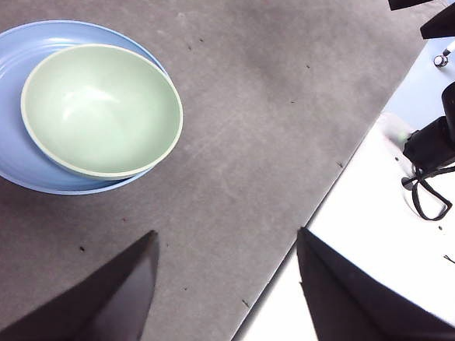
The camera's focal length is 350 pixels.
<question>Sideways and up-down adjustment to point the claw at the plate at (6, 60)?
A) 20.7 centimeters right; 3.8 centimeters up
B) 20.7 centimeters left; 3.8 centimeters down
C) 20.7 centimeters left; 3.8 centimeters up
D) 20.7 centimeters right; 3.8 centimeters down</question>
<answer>C)</answer>
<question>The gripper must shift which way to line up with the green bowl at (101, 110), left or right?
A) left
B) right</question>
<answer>A)</answer>
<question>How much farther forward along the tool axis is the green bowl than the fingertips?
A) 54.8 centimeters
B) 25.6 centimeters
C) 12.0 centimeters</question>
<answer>B)</answer>
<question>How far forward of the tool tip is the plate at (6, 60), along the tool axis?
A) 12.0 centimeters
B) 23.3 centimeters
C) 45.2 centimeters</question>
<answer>B)</answer>
